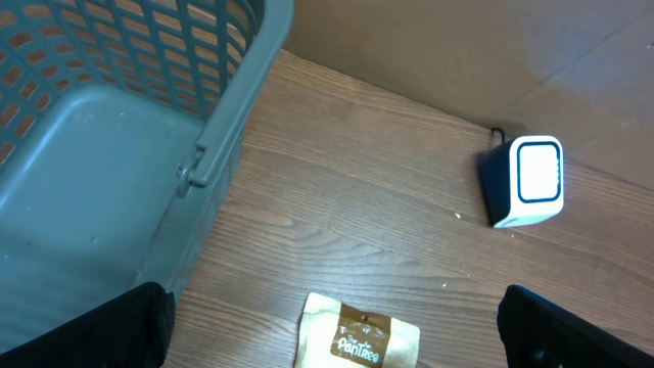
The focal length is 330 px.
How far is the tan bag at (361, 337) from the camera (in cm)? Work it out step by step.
True size ≈ 15.6 cm
Opposite edges: (299, 329), (418, 345)
Apparent size = √((418 - 299)² + (345 - 329)²) = 120 px
Distance = focal length · true size / apparent size = 330 · 15.6 / 120 = 42.9 cm
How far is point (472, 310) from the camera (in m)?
0.465
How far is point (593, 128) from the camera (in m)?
0.499
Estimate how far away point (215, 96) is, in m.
0.379
